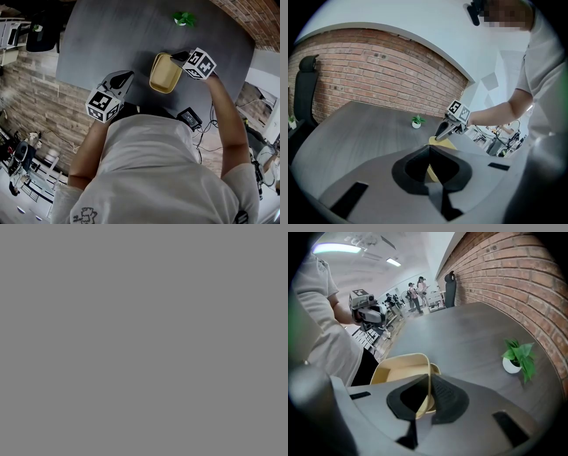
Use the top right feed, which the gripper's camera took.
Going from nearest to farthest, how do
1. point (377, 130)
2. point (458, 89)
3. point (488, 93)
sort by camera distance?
point (377, 130) → point (458, 89) → point (488, 93)

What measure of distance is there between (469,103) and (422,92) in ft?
2.12

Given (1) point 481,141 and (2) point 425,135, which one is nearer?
(2) point 425,135

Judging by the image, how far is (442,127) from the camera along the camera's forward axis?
0.30 meters

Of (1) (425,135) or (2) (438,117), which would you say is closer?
(1) (425,135)

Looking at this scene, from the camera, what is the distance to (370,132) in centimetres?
26.9

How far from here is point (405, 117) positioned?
21.88 inches

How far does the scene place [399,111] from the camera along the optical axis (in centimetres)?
62.7

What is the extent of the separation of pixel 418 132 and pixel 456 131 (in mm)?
260

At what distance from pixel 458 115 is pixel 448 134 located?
0.09 meters

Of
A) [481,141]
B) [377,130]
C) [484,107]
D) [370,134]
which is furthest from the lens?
[481,141]

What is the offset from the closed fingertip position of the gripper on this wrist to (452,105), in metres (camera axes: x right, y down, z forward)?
(0.102, -0.084, 0.170)

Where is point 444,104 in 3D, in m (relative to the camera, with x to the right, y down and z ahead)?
(0.218, -0.111, 0.868)

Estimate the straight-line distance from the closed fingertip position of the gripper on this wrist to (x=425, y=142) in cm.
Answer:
29.7

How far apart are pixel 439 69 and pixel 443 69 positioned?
1.83 inches

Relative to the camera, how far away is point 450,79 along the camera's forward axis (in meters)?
0.75

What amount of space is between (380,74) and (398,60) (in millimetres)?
198

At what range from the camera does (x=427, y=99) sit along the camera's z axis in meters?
0.75

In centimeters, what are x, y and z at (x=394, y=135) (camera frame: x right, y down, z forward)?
(-18.1, 12.9, 33.1)

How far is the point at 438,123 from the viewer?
0.71m

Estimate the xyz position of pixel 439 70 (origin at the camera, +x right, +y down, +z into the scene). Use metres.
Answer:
(0.125, -0.462, 0.647)

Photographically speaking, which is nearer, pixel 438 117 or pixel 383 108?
pixel 383 108

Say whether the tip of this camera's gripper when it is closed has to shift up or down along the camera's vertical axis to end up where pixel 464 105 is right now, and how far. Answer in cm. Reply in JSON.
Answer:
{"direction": "up", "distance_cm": 8.0}

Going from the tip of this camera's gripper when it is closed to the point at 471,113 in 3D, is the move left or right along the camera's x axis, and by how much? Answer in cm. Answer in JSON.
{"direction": "right", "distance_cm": 19.9}

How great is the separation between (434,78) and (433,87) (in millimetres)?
103

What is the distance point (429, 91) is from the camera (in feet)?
2.33

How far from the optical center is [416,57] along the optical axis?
504 millimetres
